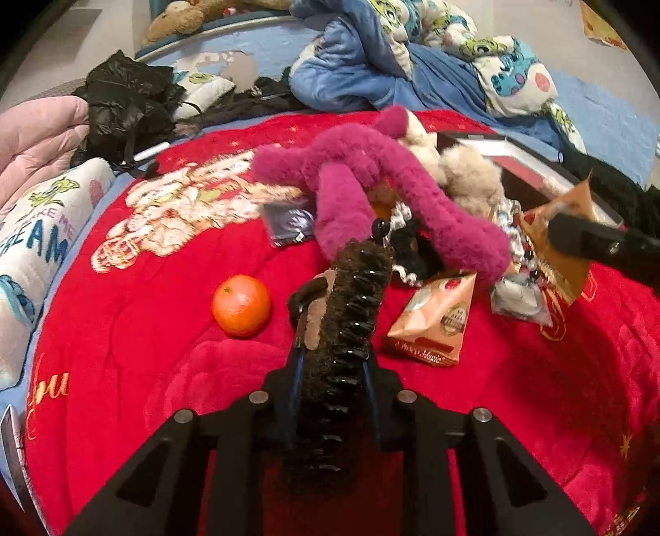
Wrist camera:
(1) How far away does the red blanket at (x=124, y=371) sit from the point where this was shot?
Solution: 12.4cm.
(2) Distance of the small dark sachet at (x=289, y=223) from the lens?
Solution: 21.7cm.
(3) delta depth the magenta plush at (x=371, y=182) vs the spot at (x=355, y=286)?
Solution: 6.9cm.
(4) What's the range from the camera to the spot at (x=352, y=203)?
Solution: 14.2cm.
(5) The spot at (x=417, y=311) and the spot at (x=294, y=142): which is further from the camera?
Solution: The spot at (x=294, y=142).
